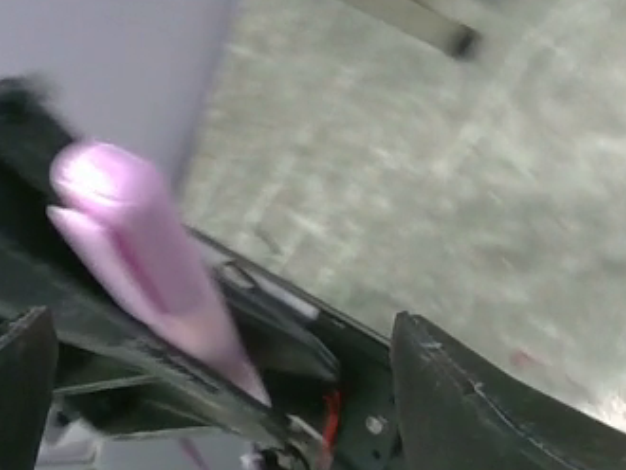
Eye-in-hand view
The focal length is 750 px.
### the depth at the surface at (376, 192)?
The camera is 56.5 cm from the surface at (376, 192).

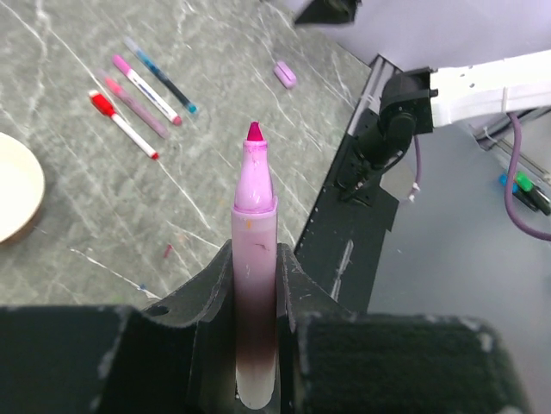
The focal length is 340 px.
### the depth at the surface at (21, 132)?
The camera is 35.6 cm from the surface at (21, 132).

